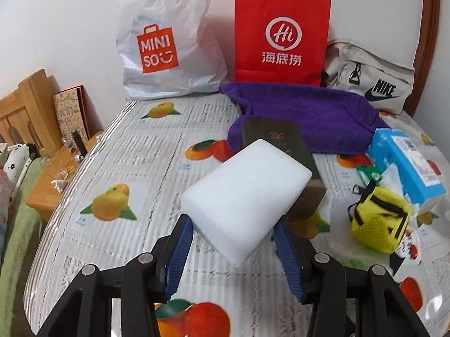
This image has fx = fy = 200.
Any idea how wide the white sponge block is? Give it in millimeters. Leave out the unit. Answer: 47
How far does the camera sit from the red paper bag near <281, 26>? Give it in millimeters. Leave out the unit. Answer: 368
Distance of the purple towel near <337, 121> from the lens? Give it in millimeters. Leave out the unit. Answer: 388
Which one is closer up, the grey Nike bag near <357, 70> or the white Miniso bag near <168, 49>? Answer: white Miniso bag
